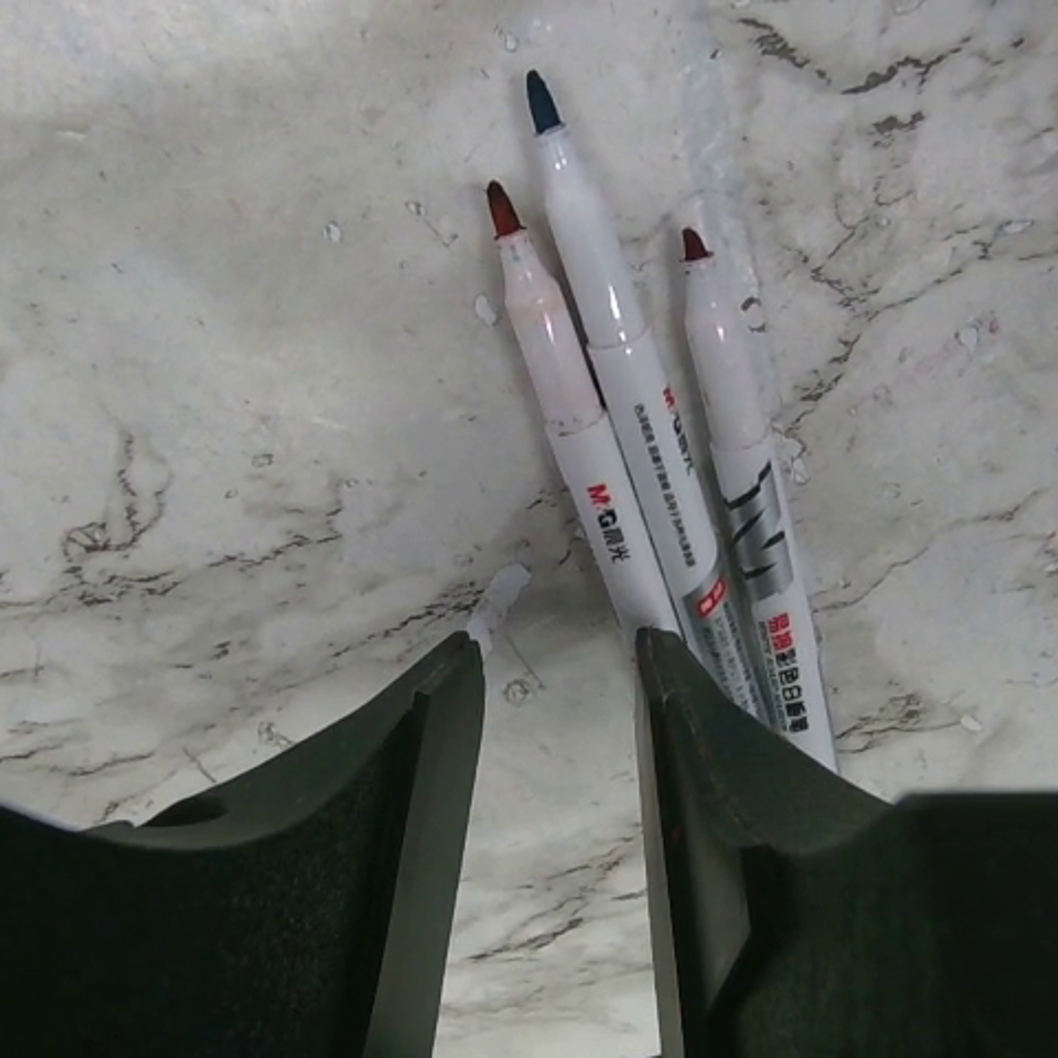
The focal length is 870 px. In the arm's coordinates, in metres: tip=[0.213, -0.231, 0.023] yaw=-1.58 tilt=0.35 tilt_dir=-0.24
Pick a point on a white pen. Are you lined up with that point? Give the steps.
White pen: at (763, 552)
Going straight down, the gripper lands at: (554, 612)
Offset right in the image ~ 0.035 m
Offset up in the image ~ 0.016 m
Image right, in the arm's axes = (cos(yaw), sin(yaw)) = (cos(-1.58), sin(-1.58)) = (-0.009, -1.000)
Image up, in the arm's axes = (-sin(yaw), cos(yaw)) = (1.000, -0.009)
Move = offset right * image right + offset up * image up = 0.035 * (-0.009, -1.000) + 0.016 * (1.000, -0.009) = (0.016, -0.035) m
Goal = tip + move = (0.213, -0.231) + (0.016, -0.035) = (0.229, -0.266) m
Length of the move = sqrt(0.016**2 + (-0.035)**2) = 0.038 m
Lined up (within 0.02 m)? 0.038 >= 0.02, so no
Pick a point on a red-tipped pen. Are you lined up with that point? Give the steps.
Red-tipped pen: at (505, 219)
Going straight down, the gripper lands at: (554, 612)
Offset right in the image ~ -0.005 m
Offset up in the image ~ 0.070 m
Image right, in the arm's axes = (cos(yaw), sin(yaw)) = (cos(-1.58), sin(-1.58)) = (-0.009, -1.000)
Image up, in the arm's axes = (-sin(yaw), cos(yaw)) = (1.000, -0.009)
Move = offset right * image right + offset up * image up = -0.005 * (-0.009, -1.000) + 0.070 * (1.000, -0.009) = (0.070, 0.004) m
Goal = tip + move = (0.213, -0.231) + (0.070, 0.004) = (0.283, -0.227) m
Length of the move = sqrt(0.070**2 + 0.004**2) = 0.070 m
Lined up (within 0.02 m)? 0.070 >= 0.02, so no
